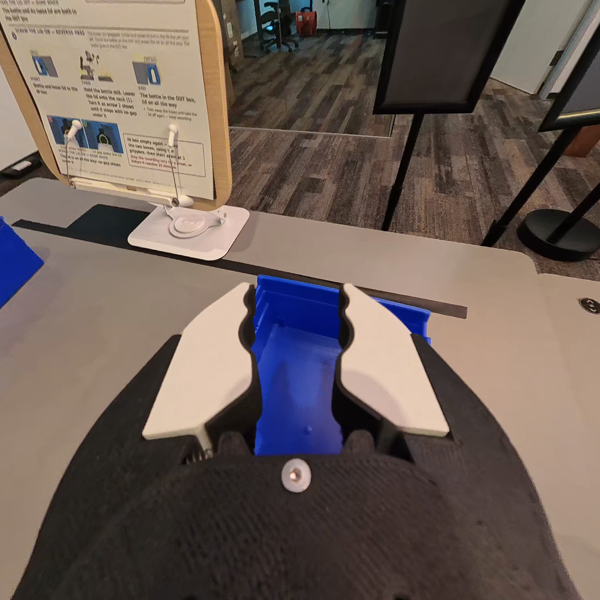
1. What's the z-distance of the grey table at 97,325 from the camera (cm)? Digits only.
41.2
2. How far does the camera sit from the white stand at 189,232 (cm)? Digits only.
52.4
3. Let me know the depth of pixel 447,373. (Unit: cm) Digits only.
7.8
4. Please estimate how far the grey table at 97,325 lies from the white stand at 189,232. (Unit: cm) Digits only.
23.6
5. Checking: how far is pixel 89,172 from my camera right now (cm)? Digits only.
39.5
